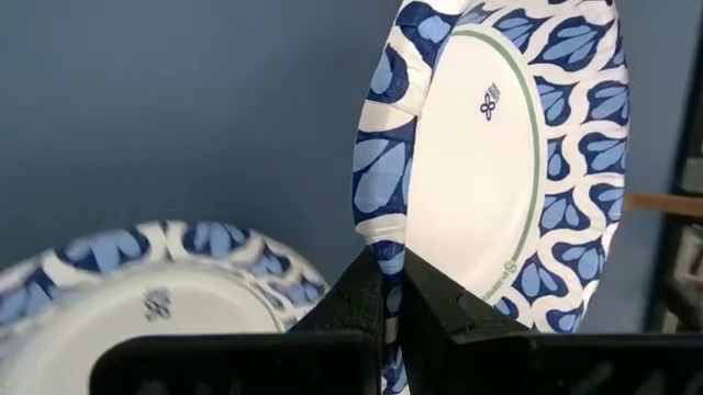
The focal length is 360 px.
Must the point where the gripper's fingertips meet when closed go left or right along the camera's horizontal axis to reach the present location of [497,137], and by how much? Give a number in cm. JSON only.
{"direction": "right", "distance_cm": 5.4}

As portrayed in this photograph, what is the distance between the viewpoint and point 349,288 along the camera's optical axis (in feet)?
0.249

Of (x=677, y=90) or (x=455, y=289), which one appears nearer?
(x=455, y=289)

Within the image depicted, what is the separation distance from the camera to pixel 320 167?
0.220m

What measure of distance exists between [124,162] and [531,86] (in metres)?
0.191

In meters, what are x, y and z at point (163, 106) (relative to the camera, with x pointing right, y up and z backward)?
(-0.090, 0.045, -0.167)

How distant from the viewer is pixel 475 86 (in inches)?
5.74

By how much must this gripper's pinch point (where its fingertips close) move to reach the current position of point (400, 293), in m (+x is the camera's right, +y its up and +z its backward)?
(0.001, -0.004, 0.022)

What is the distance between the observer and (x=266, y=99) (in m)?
0.193

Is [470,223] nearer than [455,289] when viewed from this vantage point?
No

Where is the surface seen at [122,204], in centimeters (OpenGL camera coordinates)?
(-10.8, -0.1, -16.5)

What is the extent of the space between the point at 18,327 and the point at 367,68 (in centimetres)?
20.8

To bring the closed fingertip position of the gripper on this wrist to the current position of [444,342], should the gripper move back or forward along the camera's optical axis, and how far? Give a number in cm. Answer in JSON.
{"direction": "back", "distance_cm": 5.0}

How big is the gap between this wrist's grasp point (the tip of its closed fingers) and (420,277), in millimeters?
28

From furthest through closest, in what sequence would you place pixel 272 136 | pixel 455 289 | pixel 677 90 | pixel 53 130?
1. pixel 677 90
2. pixel 272 136
3. pixel 53 130
4. pixel 455 289

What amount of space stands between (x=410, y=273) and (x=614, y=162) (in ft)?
0.475

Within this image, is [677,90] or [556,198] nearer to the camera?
[556,198]

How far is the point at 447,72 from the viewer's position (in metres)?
0.136

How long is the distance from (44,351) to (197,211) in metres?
0.086

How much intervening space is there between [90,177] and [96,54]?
53 mm

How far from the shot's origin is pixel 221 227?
15.1 cm

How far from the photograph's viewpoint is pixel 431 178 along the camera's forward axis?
0.141 meters

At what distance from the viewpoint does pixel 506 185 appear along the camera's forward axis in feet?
0.556

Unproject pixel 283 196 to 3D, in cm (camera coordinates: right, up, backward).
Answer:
(-4.2, 0.3, -21.0)

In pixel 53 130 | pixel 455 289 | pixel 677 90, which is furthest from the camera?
pixel 677 90

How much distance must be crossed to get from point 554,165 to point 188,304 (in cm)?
20.2

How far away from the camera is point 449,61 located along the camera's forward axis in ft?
0.445
